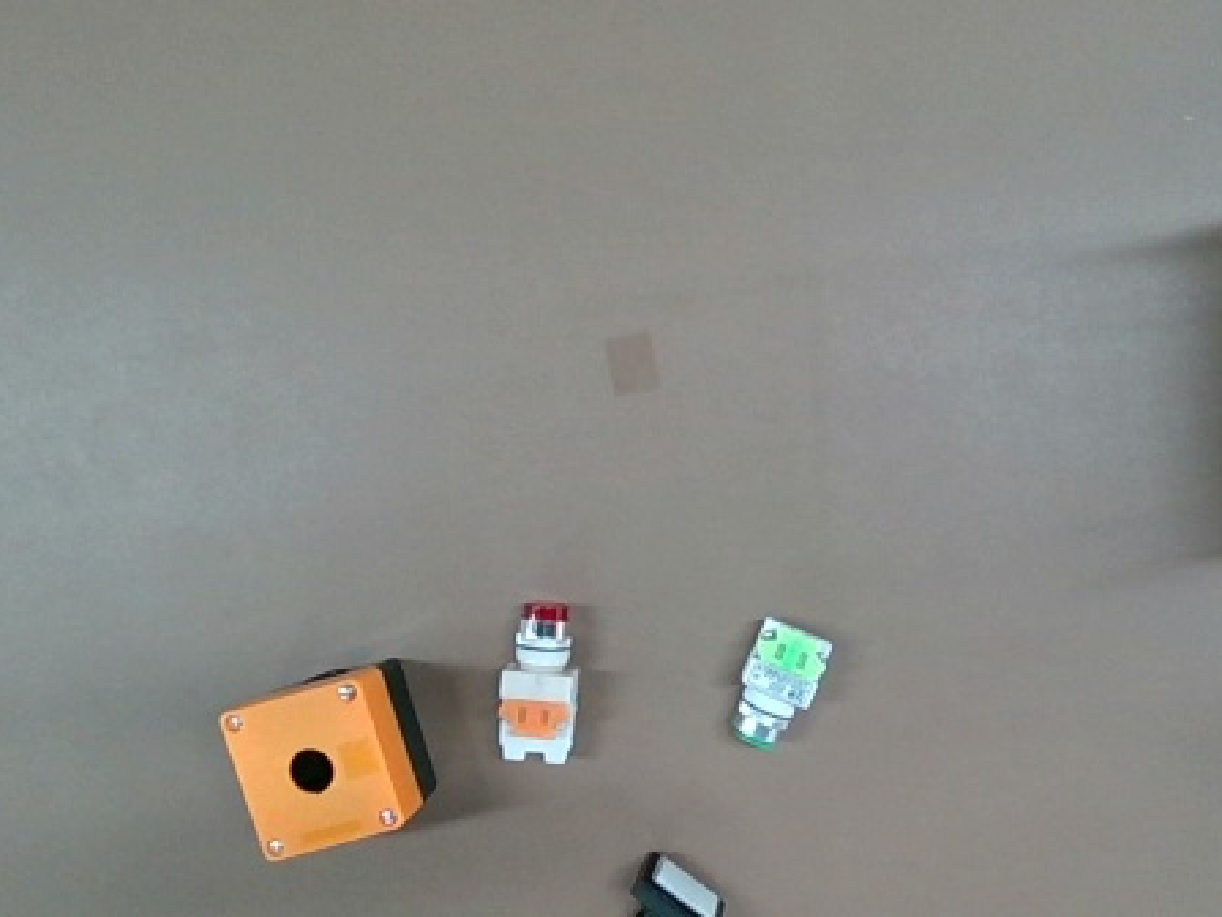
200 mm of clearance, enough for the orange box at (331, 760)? Yep
